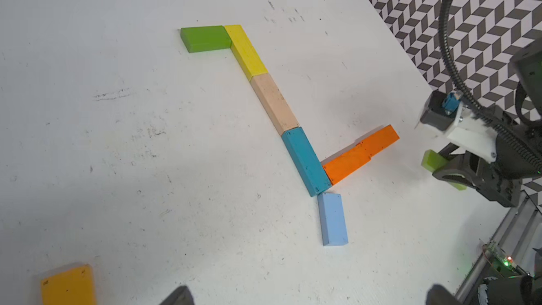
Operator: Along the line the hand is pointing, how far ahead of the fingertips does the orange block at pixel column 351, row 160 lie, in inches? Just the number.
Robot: 11.4
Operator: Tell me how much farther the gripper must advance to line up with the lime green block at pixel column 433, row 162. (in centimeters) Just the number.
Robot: 26.4
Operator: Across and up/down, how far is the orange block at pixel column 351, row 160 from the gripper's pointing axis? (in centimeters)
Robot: 8.4 right and 12.8 down
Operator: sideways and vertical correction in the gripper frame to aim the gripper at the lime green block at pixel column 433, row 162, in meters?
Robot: 0.191 right and 0.115 down
